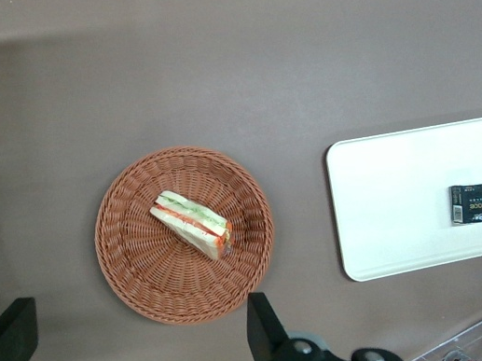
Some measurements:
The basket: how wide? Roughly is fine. 29 cm
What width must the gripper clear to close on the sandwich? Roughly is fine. 6 cm
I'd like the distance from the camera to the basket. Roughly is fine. 62 cm
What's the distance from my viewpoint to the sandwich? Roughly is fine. 55 cm
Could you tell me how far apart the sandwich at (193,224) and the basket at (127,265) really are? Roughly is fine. 15 cm
